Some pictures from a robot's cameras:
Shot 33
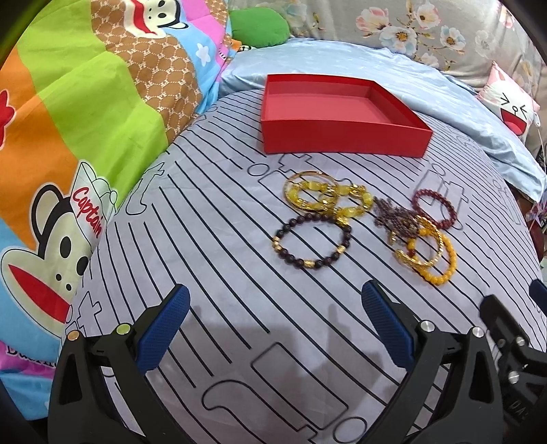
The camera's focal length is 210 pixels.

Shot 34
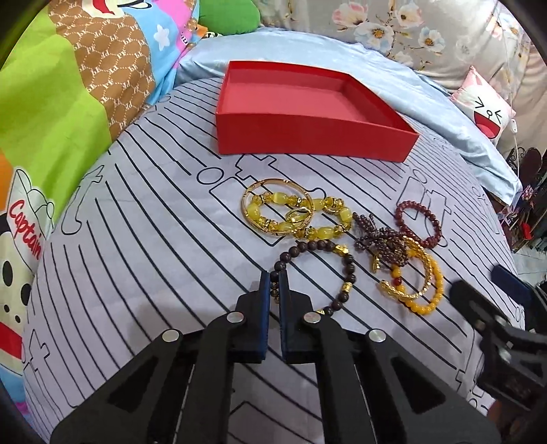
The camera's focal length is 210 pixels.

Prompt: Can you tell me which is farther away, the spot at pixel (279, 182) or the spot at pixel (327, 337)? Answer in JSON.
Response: {"value": "spot at pixel (279, 182)"}

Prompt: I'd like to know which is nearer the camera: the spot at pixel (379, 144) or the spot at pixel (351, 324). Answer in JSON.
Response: {"value": "spot at pixel (351, 324)"}

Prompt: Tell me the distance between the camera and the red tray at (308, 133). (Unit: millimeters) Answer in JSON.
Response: {"value_mm": 196}

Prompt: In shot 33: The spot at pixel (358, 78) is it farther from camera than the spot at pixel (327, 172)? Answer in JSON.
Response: {"value": true}

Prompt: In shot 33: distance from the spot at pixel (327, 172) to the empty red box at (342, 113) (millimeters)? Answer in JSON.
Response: {"value_mm": 184}

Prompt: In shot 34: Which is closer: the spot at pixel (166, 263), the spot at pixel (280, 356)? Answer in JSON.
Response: {"value": "spot at pixel (280, 356)"}

